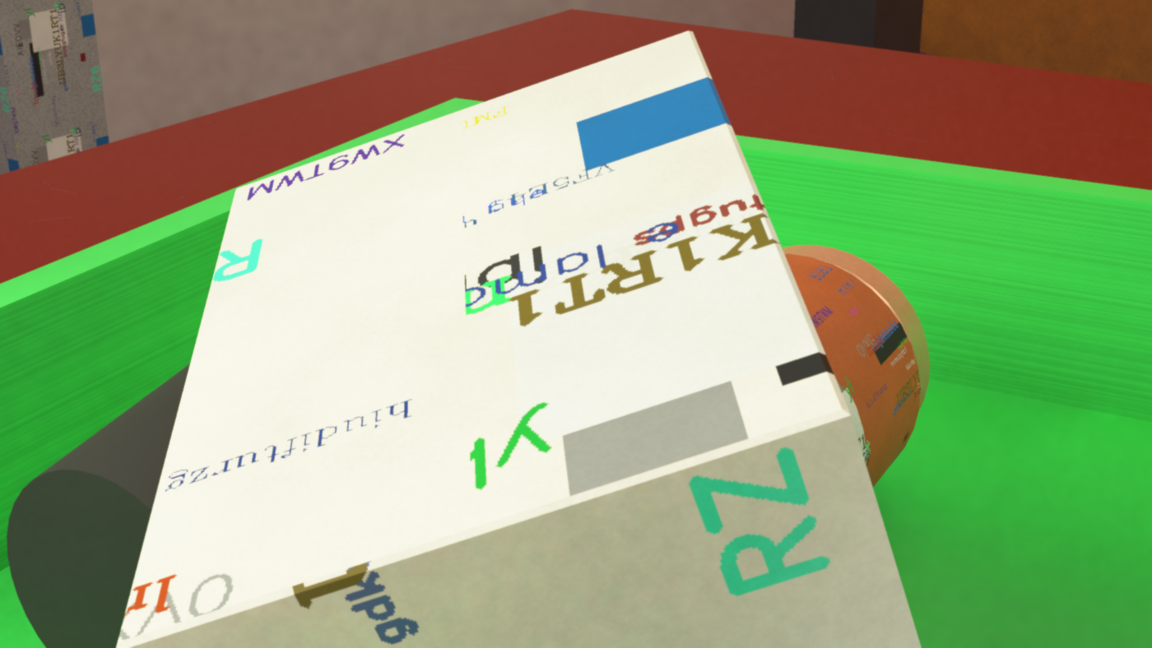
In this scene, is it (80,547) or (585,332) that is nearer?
(585,332)

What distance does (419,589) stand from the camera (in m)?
0.211

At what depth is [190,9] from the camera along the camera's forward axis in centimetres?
347.3

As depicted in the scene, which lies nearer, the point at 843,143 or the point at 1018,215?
the point at 1018,215

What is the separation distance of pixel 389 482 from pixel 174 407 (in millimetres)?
147

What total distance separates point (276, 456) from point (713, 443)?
70 mm

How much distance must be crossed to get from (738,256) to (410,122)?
14.16 inches

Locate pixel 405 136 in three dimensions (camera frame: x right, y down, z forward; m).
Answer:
(-0.035, -0.038, 0.330)

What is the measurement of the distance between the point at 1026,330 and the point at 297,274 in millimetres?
307

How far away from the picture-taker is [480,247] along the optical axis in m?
0.275

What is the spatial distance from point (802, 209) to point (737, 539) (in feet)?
1.151

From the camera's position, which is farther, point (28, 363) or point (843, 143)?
point (843, 143)

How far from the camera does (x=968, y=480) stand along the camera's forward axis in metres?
0.480

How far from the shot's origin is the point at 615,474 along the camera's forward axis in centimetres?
20.7

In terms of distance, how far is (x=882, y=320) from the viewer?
0.435 meters

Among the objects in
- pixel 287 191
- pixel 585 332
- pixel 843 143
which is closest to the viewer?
pixel 585 332

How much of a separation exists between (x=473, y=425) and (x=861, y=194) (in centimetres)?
33.4

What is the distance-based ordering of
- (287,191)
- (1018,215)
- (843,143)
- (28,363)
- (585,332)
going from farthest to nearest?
(843,143) > (1018,215) > (28,363) > (287,191) > (585,332)

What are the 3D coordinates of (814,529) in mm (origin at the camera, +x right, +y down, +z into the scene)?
(31, 27, 211)

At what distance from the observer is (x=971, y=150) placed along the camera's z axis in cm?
81.7

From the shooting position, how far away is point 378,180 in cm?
31.5

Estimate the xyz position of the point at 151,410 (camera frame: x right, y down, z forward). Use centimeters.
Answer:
(-9.4, 1.9, 35.7)

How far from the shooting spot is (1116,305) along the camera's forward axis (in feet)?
1.670
